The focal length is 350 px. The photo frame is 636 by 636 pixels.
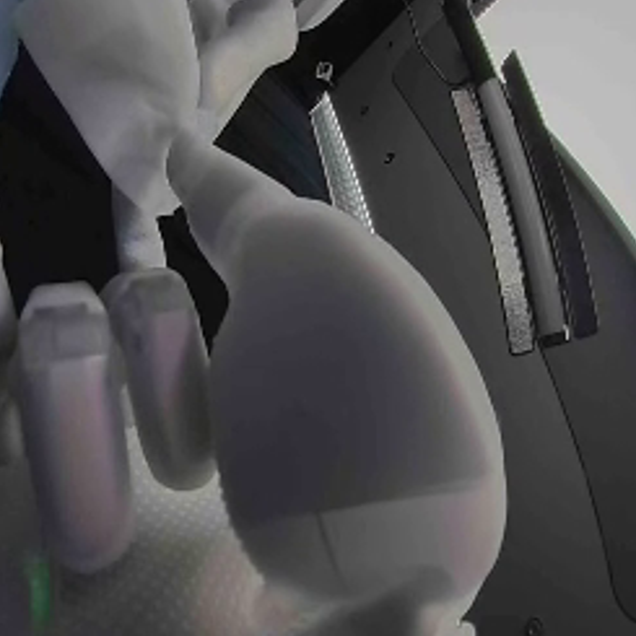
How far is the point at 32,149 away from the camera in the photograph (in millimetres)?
558

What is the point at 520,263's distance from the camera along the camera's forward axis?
0.50 meters

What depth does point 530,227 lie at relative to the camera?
0.49m

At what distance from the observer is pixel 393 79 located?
2.32 m

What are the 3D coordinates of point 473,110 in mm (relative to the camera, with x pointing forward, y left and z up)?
(534, -279, 267)

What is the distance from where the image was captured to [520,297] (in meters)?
0.50

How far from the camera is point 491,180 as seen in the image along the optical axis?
52.1cm

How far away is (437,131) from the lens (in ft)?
6.49

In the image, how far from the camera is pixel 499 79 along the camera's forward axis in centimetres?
50.7

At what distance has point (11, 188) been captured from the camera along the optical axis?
499 mm
